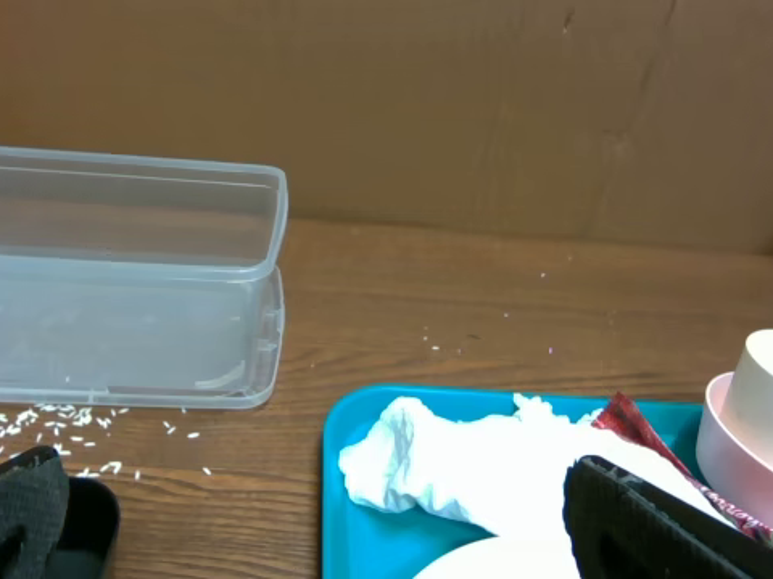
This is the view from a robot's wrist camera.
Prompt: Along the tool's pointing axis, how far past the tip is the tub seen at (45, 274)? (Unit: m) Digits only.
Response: 0.194

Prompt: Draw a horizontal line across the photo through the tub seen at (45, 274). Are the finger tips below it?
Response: yes

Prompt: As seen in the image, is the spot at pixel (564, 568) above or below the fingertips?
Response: below

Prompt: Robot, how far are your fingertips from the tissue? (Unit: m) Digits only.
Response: 0.192

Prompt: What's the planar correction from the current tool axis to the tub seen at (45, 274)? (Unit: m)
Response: 0.153 left, then 0.047 down

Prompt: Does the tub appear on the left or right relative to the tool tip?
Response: left

